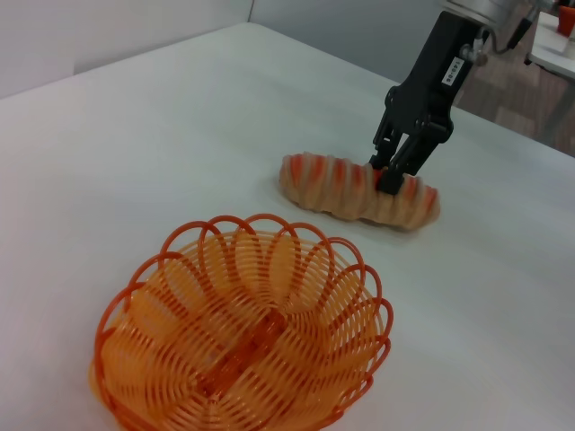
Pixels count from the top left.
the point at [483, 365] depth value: 14.4 inches
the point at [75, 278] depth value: 12.9 inches
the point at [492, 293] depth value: 17.2 inches
